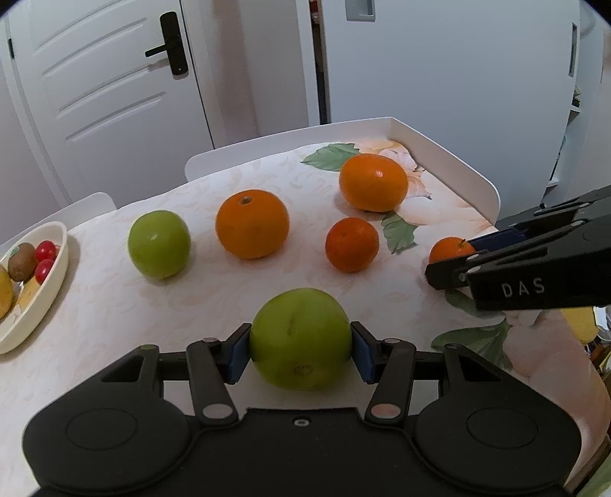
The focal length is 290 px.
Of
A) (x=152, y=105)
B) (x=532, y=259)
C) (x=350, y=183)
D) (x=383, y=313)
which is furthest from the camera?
(x=152, y=105)

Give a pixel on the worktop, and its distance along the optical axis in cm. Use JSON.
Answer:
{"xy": [114, 306], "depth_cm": 20.2}

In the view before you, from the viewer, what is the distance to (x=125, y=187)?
1.062 metres

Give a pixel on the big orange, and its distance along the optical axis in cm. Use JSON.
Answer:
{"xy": [252, 224], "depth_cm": 20.1}

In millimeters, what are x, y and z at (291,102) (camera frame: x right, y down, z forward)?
(-23, -281, 442)

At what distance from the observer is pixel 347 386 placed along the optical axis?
0.491ft

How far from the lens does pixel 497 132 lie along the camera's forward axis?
0.500 meters

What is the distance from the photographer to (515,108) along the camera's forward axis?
465 mm

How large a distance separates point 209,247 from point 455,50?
0.509m

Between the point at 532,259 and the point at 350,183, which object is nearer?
the point at 532,259

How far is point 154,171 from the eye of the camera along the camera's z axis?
1.068 m

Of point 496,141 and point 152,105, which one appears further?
point 152,105

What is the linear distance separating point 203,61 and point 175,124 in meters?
0.277

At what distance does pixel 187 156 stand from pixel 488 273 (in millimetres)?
1222

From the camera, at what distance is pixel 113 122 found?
0.853 m

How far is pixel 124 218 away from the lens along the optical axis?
0.288 m

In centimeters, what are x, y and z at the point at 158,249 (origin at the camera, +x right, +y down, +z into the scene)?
(-10.8, -1.1, 19.2)

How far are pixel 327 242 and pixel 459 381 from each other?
0.470 feet

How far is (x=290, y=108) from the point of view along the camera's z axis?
466mm
